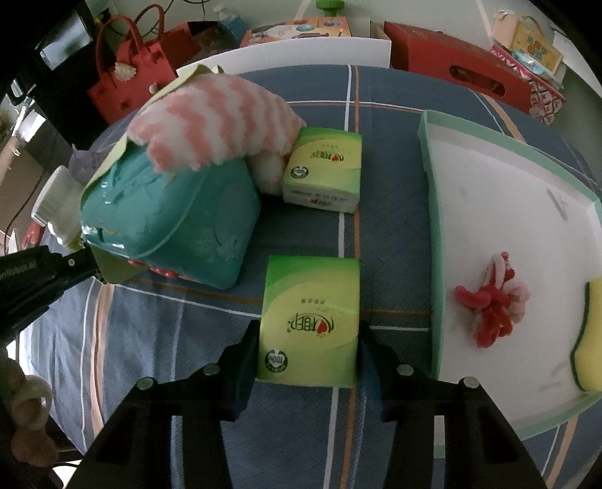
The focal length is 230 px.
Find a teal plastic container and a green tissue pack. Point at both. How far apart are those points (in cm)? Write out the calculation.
Teal plastic container: at (189, 223), depth ≈ 8.0 cm
Green tissue pack: at (310, 316), depth ≈ 10.4 cm
Offset in the image plane ≈ 6.2 cm
Depth offset = 10.4 − 8.0 = 2.4 cm
Straight-line distance = √(offset in the image plane² + depth offset²) = √(6.2² + 2.4²) = 6.6 cm
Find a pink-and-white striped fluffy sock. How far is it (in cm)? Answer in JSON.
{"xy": [216, 119], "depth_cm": 6.6}
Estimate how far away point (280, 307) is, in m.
0.11
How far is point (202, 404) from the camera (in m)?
0.06
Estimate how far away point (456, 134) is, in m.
0.14
